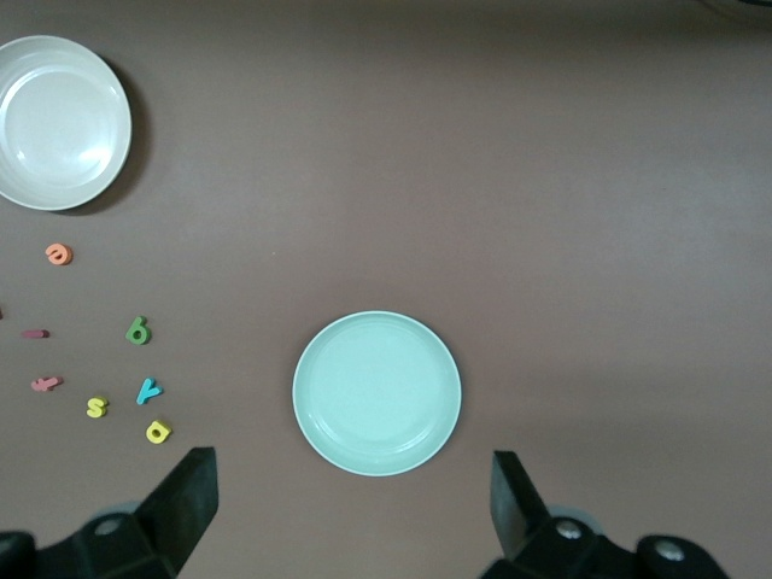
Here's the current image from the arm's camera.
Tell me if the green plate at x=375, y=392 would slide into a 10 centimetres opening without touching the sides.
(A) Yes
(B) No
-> B
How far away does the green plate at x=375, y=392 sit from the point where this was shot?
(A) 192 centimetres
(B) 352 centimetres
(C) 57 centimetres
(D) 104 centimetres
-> C
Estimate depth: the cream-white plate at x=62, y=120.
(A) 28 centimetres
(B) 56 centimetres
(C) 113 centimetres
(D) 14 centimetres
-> B
